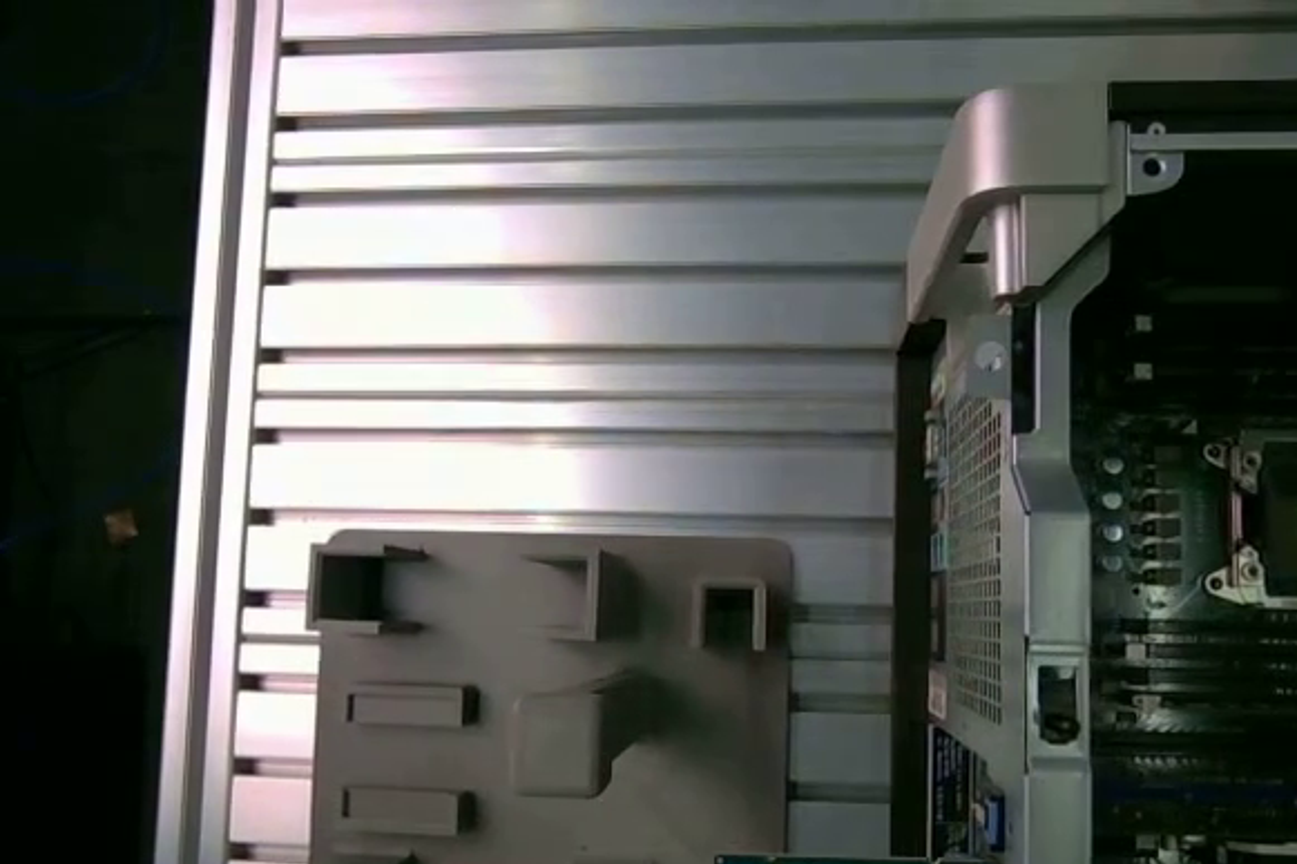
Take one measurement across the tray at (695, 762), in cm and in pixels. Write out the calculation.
True size: about 21.4 cm
Opposite edges: (314, 763), (787, 773)
Size in pixels = sqrt((787 - 314)^2 + (773 - 763)^2) = 473 px
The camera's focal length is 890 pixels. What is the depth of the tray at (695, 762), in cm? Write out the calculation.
Depth = focal length * true size / size in pixels = 890 * 21.4 / 473 = 40.3 cm
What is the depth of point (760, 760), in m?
0.39
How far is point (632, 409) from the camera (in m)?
0.41
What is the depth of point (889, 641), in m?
0.39
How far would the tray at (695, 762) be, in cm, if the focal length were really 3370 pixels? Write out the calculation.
Depth = focal length * true size / size in pixels = 3370 * 21.4 / 473 = 152.5 cm
